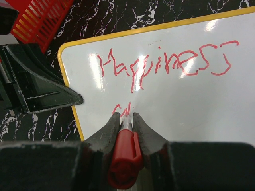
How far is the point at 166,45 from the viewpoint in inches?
7.09

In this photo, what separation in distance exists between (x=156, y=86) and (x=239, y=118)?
0.11m

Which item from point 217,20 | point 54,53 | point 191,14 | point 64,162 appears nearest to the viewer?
point 64,162

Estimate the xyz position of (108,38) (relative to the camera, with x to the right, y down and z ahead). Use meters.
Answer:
(-0.025, -0.072, 0.191)

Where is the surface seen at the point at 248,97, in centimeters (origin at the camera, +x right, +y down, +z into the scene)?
(14.0, 0.1, 18.0)

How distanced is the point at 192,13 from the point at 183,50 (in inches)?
10.01

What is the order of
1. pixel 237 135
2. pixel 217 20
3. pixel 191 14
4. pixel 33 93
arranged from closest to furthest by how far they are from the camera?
1. pixel 217 20
2. pixel 237 135
3. pixel 33 93
4. pixel 191 14

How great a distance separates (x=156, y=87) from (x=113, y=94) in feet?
0.19

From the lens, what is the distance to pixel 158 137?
8.6 cm

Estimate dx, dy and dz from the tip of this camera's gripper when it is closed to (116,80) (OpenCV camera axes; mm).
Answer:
(-15, -42, 55)

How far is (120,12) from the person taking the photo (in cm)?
44.3

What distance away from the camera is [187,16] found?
370 millimetres

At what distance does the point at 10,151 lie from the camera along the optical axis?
1.28 inches

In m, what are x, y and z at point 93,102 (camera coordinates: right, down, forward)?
(-0.050, 0.008, 0.222)

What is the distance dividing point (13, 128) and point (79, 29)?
1.076ft

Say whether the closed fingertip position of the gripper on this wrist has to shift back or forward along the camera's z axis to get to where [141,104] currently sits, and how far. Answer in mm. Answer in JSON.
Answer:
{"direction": "forward", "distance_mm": 60}

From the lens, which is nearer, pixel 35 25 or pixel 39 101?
pixel 39 101

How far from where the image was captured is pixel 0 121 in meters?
0.41

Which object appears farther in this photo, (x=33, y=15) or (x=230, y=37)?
(x=33, y=15)

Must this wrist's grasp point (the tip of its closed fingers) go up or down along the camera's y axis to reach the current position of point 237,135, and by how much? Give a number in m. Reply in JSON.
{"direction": "down", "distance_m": 0.030}

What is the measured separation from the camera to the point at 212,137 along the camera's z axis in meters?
0.20

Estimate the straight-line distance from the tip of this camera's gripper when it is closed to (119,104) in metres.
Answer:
0.07

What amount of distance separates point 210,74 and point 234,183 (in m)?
0.17

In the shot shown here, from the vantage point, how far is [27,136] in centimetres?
37.0

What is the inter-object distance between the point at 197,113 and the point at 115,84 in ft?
0.36

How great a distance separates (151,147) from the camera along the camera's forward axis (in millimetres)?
70

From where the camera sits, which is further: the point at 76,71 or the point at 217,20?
the point at 76,71
